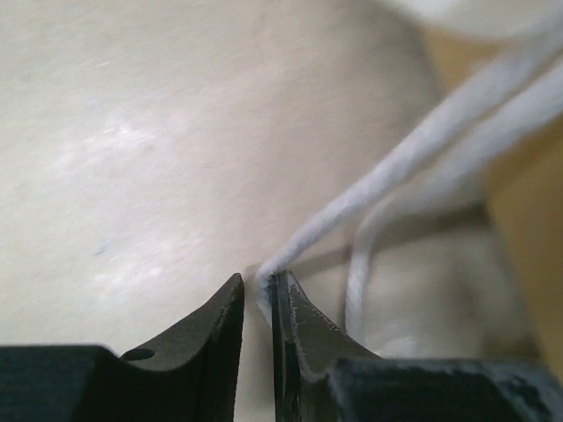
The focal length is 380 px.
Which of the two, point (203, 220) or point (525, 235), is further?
point (203, 220)

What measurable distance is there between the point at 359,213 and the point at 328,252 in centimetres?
1.9

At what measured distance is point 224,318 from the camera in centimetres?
9.6

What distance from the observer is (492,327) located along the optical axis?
0.146 meters

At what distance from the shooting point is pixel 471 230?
0.147m

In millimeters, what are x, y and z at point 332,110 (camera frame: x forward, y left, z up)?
(151, -20, 40)

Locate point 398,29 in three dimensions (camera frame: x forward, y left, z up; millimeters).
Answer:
(149, -46, 71)

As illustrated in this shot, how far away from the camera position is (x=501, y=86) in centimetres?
9.5

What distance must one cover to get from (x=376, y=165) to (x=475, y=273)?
0.057 metres

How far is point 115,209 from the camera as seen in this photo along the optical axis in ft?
0.516

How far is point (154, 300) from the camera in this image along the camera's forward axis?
0.156 meters

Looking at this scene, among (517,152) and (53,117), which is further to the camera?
(53,117)

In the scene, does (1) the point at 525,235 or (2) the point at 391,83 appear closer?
(1) the point at 525,235

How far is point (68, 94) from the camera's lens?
158mm

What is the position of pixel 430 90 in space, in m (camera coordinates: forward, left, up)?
(0.148, -0.058, 0.047)

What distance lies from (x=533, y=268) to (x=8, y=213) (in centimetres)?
19.0

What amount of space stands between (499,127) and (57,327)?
6.91 inches

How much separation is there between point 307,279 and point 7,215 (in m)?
0.128

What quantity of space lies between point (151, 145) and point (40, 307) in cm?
8.2

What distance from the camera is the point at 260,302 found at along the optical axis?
0.496 ft

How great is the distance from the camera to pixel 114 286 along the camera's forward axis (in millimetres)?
157
